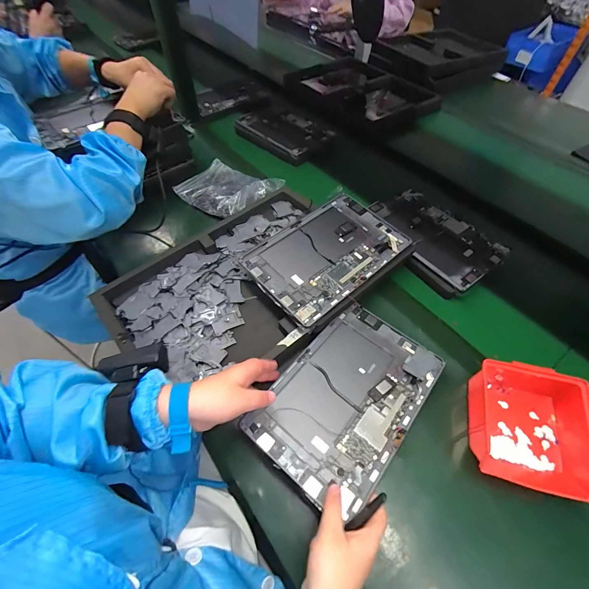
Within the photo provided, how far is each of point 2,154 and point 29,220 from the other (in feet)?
0.290

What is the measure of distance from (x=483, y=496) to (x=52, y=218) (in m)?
0.699

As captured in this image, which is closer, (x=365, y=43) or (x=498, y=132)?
(x=365, y=43)

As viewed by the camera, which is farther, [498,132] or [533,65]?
[533,65]

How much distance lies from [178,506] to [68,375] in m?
0.225

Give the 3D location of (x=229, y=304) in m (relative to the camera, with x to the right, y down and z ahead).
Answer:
(-0.107, 0.016, 0.514)

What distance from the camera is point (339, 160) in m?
0.806

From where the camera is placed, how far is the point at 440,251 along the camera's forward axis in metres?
0.584

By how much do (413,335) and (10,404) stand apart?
50.0 centimetres

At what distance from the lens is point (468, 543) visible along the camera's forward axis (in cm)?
36.3

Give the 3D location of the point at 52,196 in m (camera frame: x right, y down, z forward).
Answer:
(-0.347, -0.141, 0.449)

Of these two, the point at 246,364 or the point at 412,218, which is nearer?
the point at 246,364

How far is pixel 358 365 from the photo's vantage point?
0.447m

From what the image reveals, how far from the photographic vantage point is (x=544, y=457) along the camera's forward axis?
0.396 meters

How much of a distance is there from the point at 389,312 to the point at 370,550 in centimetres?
32.2

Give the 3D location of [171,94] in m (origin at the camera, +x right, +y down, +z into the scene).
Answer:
(-0.241, -0.390, 0.611)

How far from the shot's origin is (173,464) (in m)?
0.489

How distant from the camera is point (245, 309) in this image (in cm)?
52.7

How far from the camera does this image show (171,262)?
1.841ft

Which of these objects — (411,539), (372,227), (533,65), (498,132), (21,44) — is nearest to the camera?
(411,539)

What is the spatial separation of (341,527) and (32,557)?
25.6 cm

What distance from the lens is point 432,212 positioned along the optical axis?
639 mm

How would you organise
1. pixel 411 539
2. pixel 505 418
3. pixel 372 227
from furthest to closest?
pixel 372 227 > pixel 505 418 > pixel 411 539
